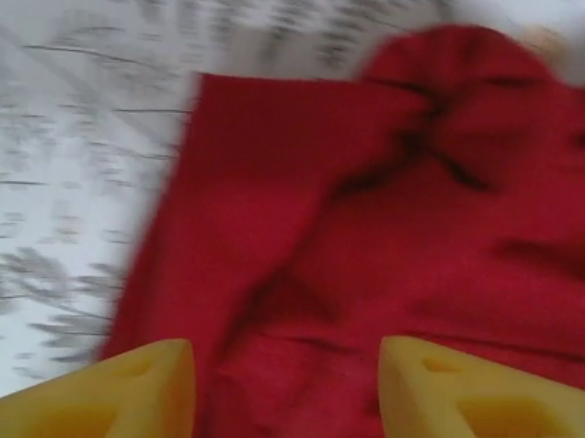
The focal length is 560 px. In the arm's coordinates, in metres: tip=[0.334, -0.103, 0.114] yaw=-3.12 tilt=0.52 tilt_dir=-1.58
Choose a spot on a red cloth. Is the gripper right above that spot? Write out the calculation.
Red cloth: at (465, 201)
Going straight down, the gripper lands at: (280, 285)
Offset right in the picture ≈ 0.057 m
Offset up in the picture ≈ 0.026 m
Picture right, in the arm's axes = (cos(yaw), sin(yaw)) = (cos(-3.12), sin(-3.12)) = (-1.000, -0.022)
Picture up, in the arm's axes = (-sin(yaw), cos(yaw)) = (0.022, -1.000)
Move = offset right × picture right + offset up × picture up = 0.057 × (-1.000, -0.022) + 0.026 × (0.022, -1.000) = (-0.056, -0.027) m
Target = tip + move = (0.334, -0.103) + (-0.056, -0.027) = (0.278, -0.130) m
Length of the move = √((-0.056)² + (-0.027)²) = 0.062 m
Lined up (within 0.02 m)? 0.062 ≥ 0.02, so no
